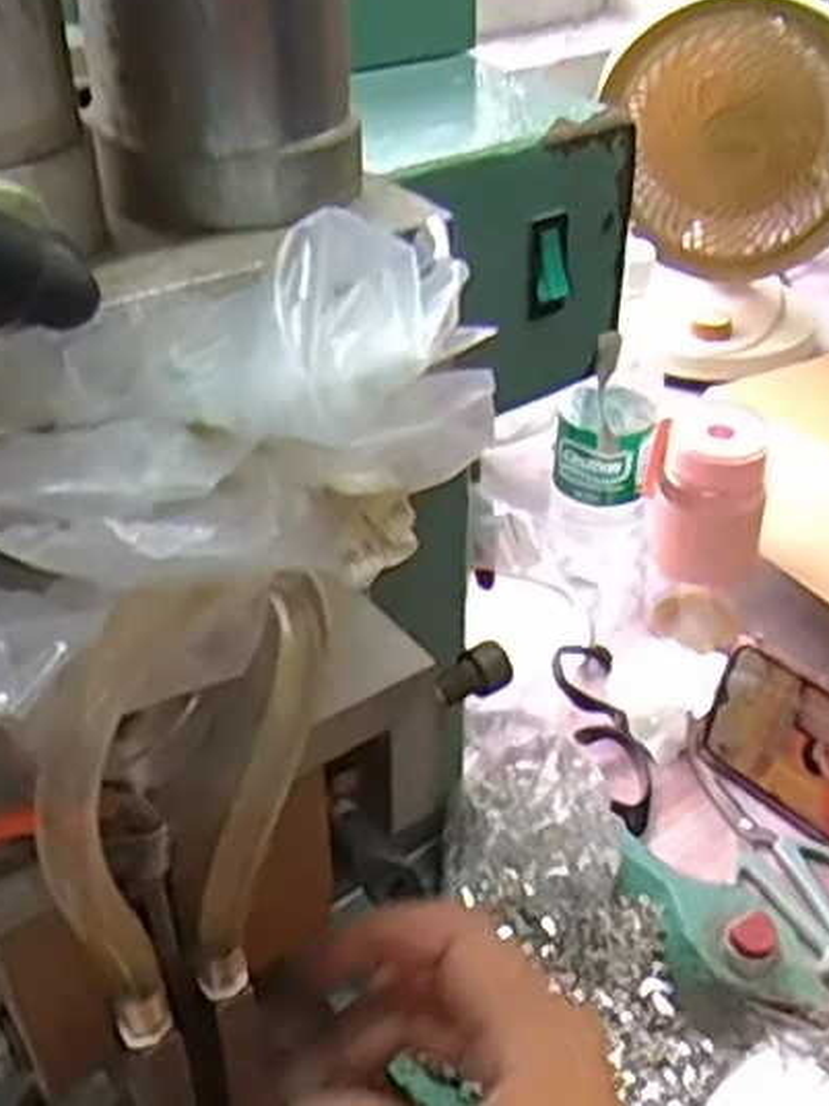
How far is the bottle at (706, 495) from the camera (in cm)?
72.3
